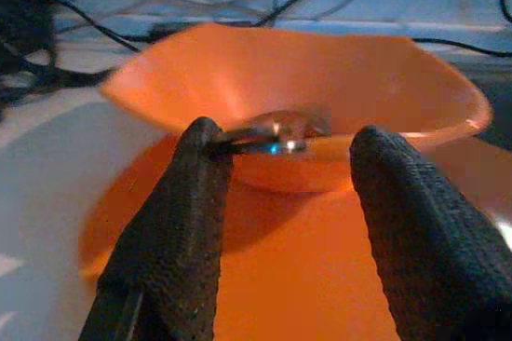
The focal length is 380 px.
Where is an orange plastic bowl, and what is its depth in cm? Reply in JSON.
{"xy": [229, 75], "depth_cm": 27.7}
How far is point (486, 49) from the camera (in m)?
0.497
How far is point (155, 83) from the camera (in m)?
0.222
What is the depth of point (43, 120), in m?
0.296
